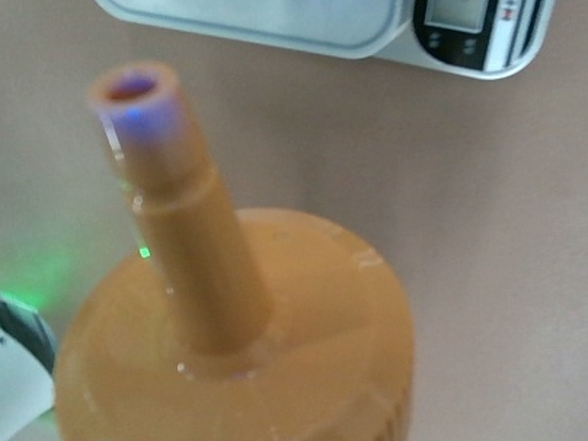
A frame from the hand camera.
Estimate the camera's range to the orange cap at (x=239, y=399). (Unit: centimeters) Round it.
8
So how far away from us is the spot at (x=32, y=414) in this picture? (Unit: centimeters) Round it.
61
Which sits in front relative to the camera, the spot at (x=6, y=6) or the spot at (x=176, y=128)?
spot at (x=176, y=128)
Estimate depth: the spot at (x=243, y=371). (Unit: centimeters) Round it.
8
In terms of depth, which comes first from the camera: the spot at (x=563, y=332) or the spot at (x=15, y=140)?
spot at (x=563, y=332)
Let me know the depth of the spot at (x=358, y=194). (Unit: centimeters) Round it.
32
